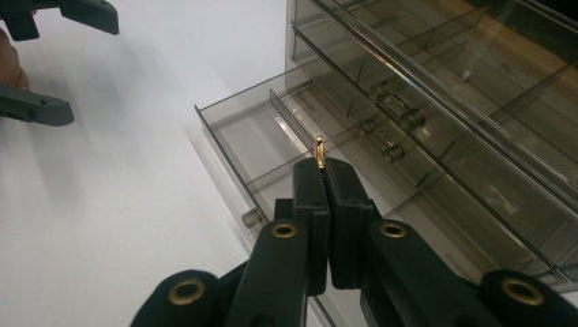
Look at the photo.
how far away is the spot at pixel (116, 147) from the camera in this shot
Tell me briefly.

I'd estimate 0.248 metres.

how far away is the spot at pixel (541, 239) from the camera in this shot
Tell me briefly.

I'd estimate 0.135 metres.

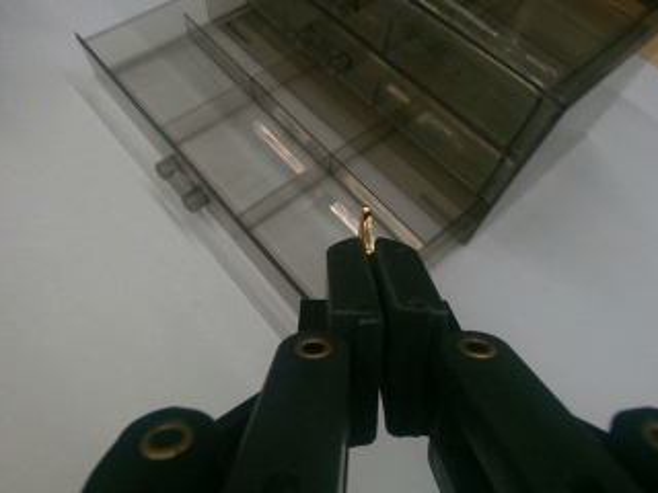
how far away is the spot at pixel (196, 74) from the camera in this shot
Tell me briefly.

I'd estimate 0.286 metres.

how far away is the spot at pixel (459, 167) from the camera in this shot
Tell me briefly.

I'd estimate 0.211 metres.

